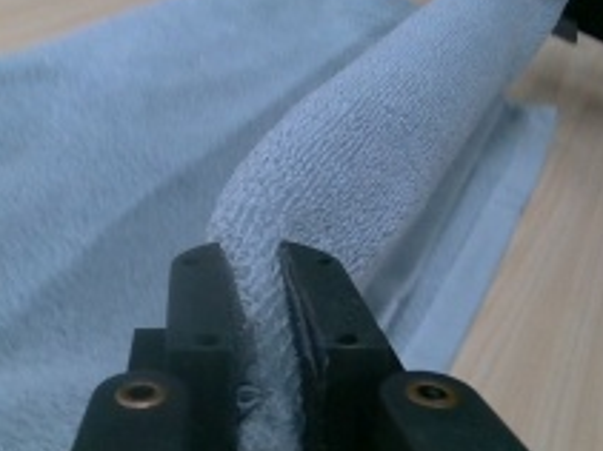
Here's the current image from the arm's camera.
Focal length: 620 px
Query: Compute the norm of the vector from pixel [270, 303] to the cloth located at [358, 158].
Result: 0.071 m
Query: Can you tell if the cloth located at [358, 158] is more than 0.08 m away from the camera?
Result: yes
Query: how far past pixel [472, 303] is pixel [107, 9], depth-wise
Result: 0.056 m
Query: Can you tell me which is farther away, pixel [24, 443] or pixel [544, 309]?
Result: pixel [544, 309]
